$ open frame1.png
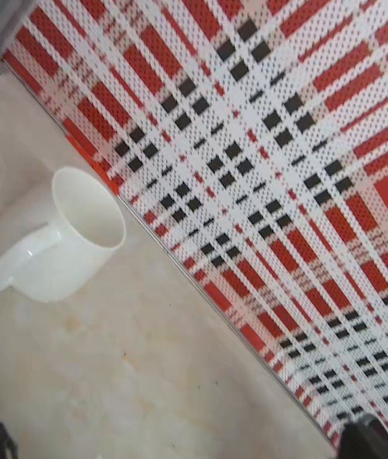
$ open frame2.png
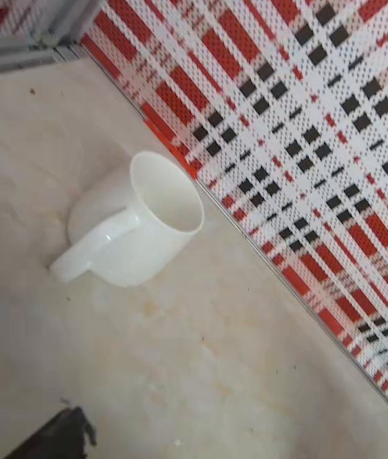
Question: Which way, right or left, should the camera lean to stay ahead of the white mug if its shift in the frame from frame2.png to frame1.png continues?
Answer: left

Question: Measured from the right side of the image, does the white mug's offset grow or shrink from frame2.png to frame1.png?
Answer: grow

